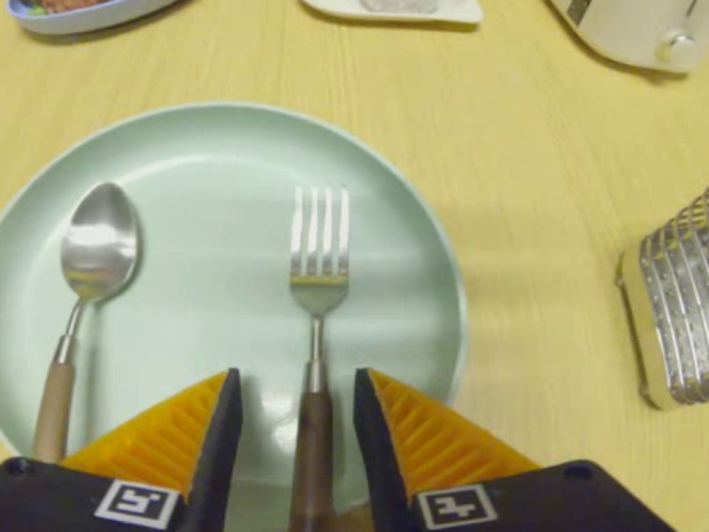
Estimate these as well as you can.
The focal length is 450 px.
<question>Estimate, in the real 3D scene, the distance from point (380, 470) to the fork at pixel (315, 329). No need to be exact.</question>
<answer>Approx. 3 in.</answer>
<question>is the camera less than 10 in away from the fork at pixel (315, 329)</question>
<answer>Yes.</answer>
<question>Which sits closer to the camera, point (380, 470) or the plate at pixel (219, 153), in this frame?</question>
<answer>Point (380, 470).</answer>
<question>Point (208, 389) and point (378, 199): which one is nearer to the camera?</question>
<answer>Point (208, 389).</answer>
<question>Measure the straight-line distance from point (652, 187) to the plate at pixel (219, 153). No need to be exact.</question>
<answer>Approx. 10 in.</answer>
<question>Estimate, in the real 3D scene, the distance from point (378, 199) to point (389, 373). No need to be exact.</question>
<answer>Approx. 3 in.</answer>
